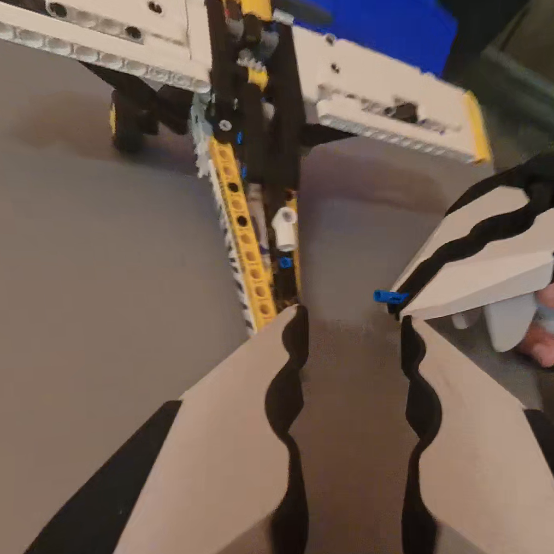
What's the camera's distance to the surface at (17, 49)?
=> Close to 13.1 inches.
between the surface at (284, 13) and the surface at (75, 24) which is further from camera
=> The surface at (284, 13), it's more distant.
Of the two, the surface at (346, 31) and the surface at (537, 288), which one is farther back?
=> It's the surface at (346, 31).
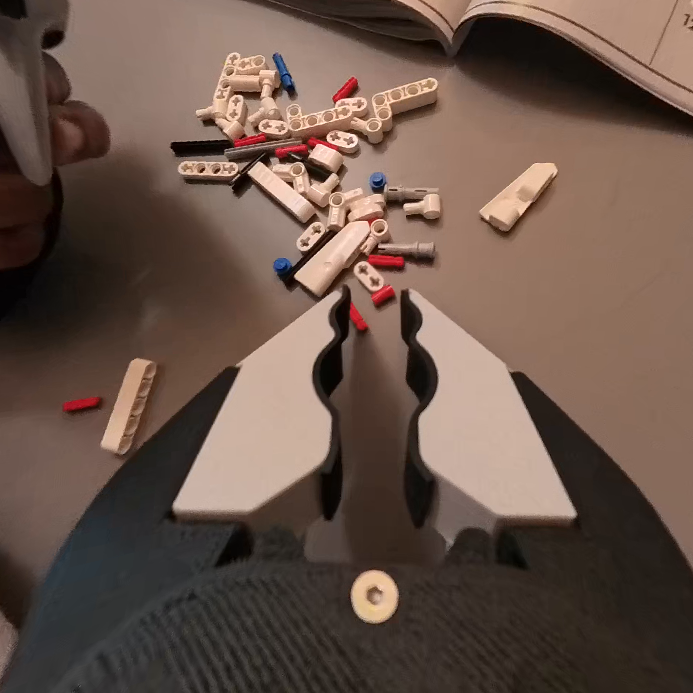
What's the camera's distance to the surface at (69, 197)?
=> Close to 8.3 inches.
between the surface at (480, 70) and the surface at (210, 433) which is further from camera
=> The surface at (480, 70), it's more distant.
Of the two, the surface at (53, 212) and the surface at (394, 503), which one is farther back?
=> It's the surface at (53, 212).
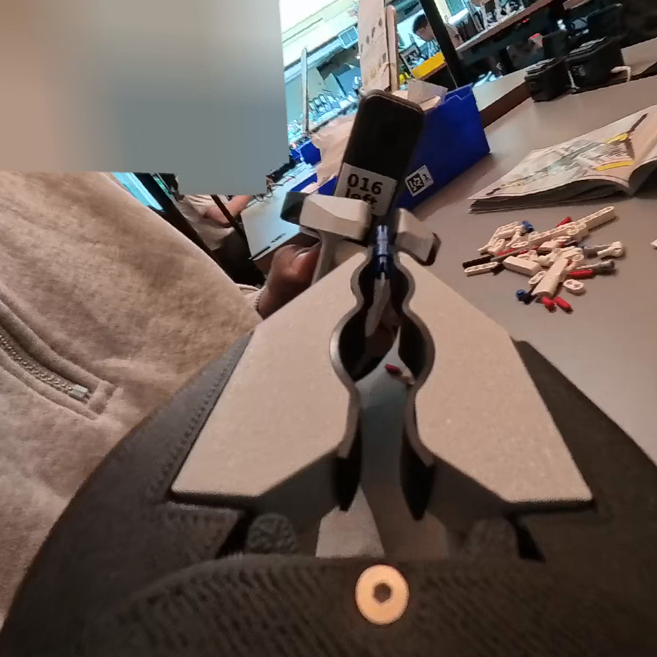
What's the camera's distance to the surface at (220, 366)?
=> Close to 3.6 inches.
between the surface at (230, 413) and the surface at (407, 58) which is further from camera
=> The surface at (407, 58), it's more distant.
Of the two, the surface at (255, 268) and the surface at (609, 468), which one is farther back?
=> It's the surface at (255, 268).
